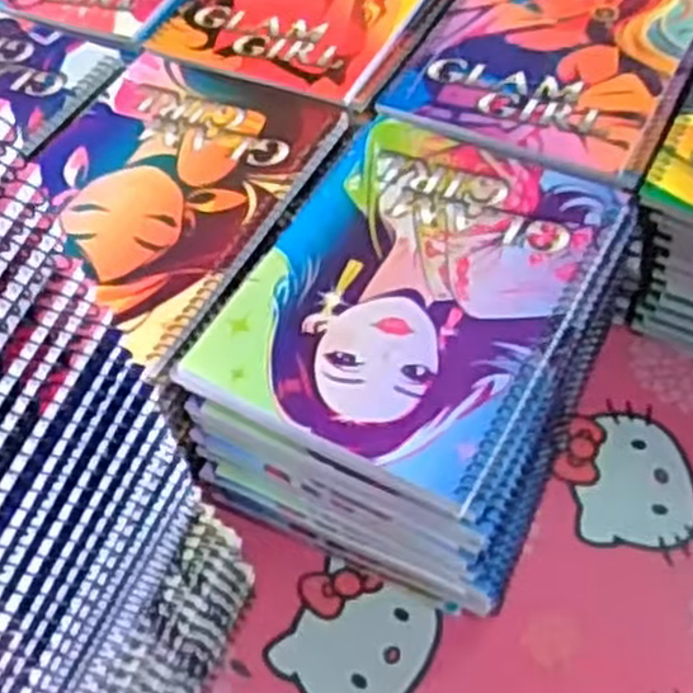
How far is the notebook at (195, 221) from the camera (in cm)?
54.6
